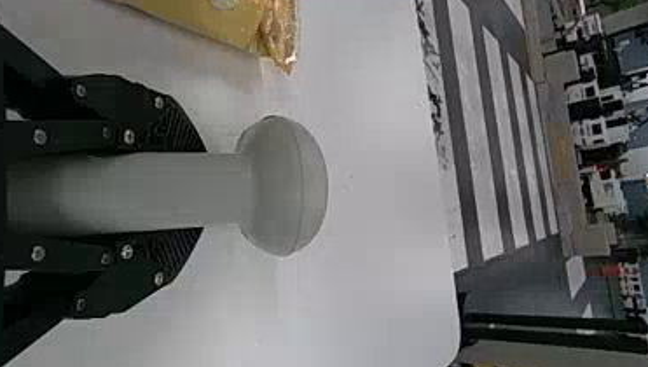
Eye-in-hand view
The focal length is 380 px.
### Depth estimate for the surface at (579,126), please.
It's roughly 302.4in from the lens.

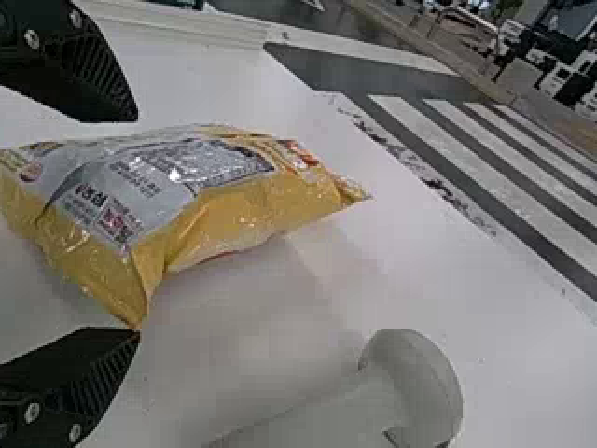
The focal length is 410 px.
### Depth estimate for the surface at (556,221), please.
It's roughly 118.9in from the lens.

